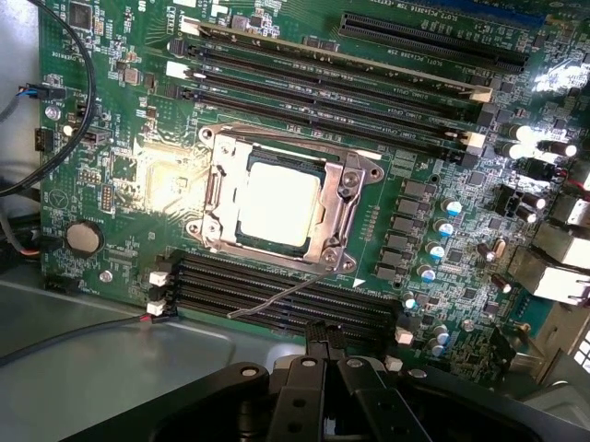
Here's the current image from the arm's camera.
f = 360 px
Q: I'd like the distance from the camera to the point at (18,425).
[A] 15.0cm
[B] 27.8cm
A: A
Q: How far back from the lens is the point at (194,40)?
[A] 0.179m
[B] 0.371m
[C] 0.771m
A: A
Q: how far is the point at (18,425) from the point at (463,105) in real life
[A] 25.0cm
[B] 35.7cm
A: A
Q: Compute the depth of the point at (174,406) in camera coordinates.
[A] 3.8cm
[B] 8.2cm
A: B
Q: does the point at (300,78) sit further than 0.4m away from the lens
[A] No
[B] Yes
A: A
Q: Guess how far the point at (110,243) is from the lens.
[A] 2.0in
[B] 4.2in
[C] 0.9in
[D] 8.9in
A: D
